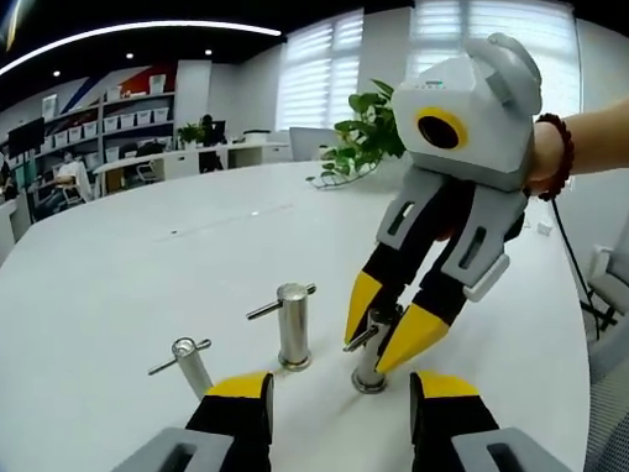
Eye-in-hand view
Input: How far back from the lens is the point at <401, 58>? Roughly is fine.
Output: 2.28 meters
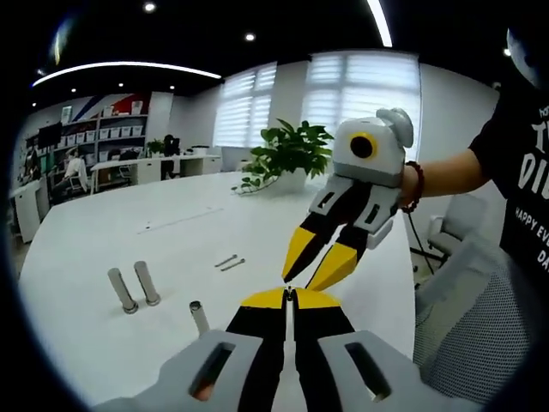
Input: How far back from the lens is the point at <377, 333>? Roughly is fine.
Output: 0.18 meters
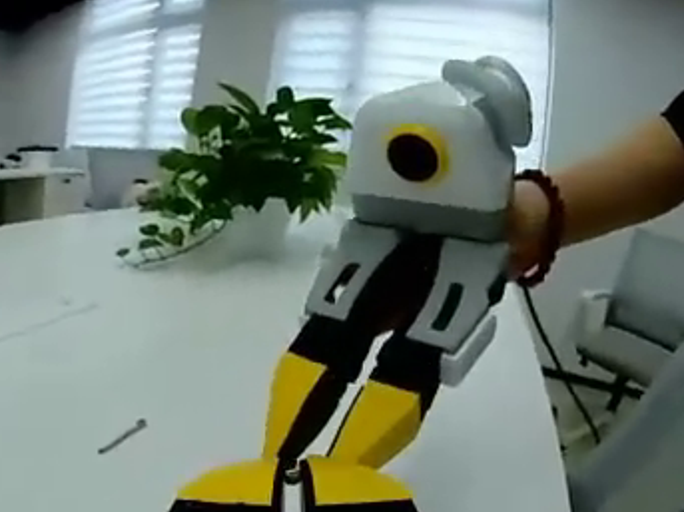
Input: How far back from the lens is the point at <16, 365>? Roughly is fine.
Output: 0.31 meters
